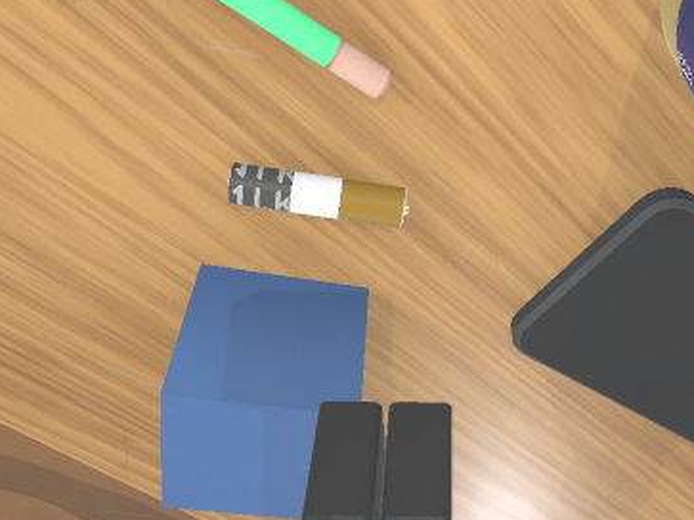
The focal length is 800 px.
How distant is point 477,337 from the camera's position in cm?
24.4

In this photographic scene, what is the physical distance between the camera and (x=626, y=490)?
29.2 cm

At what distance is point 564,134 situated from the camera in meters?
0.197

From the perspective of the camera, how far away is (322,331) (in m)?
0.218

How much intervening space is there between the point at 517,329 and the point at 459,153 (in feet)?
0.195

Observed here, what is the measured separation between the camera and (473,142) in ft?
0.658

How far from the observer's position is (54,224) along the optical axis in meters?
0.227

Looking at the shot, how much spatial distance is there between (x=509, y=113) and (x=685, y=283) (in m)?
0.072

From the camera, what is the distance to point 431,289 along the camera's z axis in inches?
9.18

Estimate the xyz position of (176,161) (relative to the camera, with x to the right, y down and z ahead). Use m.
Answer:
(-0.043, -0.025, 0.211)

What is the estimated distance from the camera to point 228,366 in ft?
0.672

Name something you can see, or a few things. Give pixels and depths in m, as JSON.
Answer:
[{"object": "battery", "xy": [316, 195], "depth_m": 0.203}, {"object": "cube", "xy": [255, 389], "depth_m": 0.200}]

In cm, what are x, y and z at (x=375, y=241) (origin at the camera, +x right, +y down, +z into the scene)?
(0.8, -0.5, 22.3)
